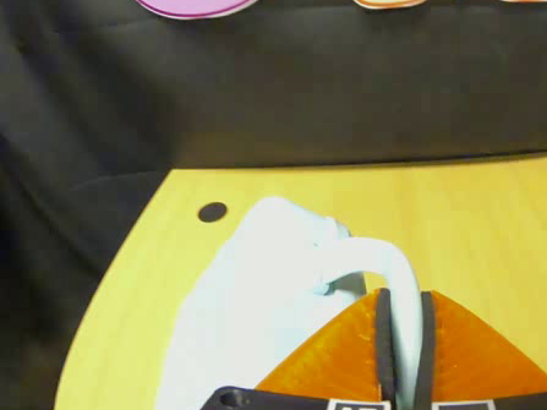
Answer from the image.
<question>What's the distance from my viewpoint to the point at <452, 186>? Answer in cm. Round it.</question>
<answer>60</answer>
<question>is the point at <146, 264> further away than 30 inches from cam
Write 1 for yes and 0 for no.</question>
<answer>0</answer>
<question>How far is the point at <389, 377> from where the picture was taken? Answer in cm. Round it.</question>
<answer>9</answer>
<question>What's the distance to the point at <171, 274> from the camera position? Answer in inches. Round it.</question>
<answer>22</answer>
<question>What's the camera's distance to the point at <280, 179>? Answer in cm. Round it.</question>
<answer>70</answer>
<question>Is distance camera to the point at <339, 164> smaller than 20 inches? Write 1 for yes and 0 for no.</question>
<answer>0</answer>
